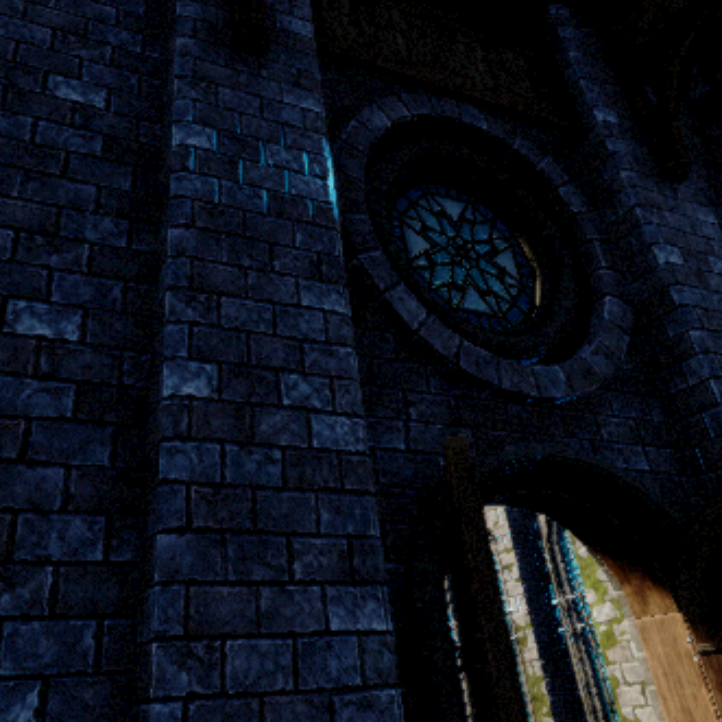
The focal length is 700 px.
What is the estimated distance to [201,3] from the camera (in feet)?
13.9

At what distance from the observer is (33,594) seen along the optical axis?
2.79 m

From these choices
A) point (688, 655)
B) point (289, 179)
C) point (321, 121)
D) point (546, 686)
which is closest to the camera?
point (289, 179)

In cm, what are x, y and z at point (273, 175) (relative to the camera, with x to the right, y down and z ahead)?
(-51, -109, 393)

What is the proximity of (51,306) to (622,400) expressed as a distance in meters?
3.88

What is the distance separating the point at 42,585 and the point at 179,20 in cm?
333

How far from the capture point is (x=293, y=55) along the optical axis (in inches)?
177

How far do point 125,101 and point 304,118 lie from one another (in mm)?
1130

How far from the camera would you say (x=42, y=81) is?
371 cm

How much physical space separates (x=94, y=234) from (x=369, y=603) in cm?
221

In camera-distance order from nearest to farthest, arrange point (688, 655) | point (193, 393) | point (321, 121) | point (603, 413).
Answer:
point (193, 393)
point (321, 121)
point (688, 655)
point (603, 413)

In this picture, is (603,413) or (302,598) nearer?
(302,598)

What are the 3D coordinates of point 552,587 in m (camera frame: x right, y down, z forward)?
(3.17, 3.71, 13.34)

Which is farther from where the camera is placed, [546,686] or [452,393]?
[546,686]

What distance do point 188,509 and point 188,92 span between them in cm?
239

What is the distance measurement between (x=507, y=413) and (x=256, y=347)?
1.90 meters

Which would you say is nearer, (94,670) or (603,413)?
(94,670)

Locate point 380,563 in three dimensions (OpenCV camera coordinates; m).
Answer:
(0.06, 0.86, 3.31)

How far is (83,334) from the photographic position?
3.28 m

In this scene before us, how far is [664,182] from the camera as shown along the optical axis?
6.18m

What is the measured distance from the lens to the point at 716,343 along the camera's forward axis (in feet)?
17.8

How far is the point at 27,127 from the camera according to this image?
11.6 feet

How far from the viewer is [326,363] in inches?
141
